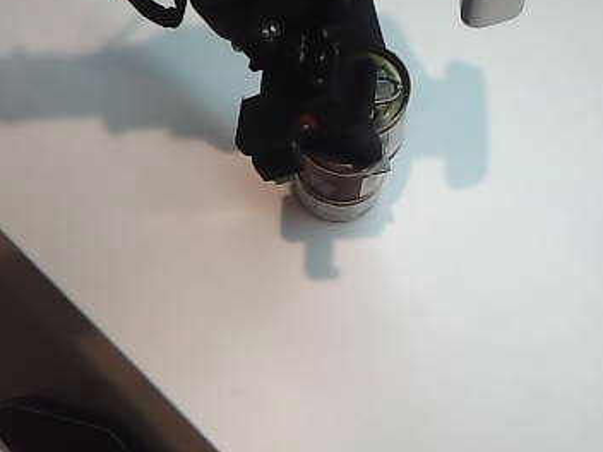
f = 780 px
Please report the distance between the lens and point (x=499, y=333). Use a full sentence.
Point (x=499, y=333) has a depth from the camera of 43.9 cm.
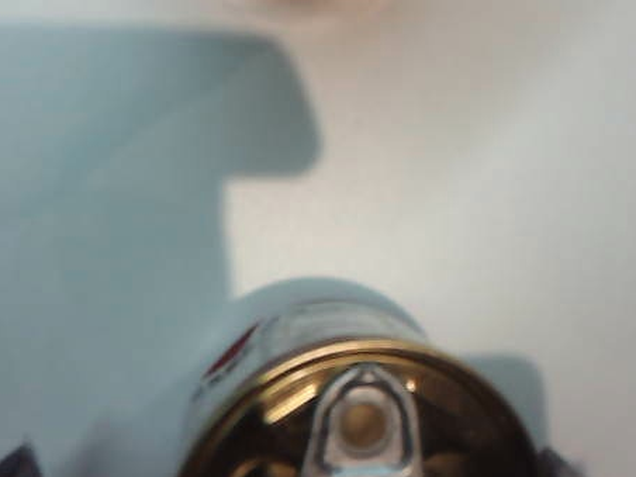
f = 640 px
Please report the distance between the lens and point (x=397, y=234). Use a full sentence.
Point (x=397, y=234) has a depth from the camera of 12.7 cm.
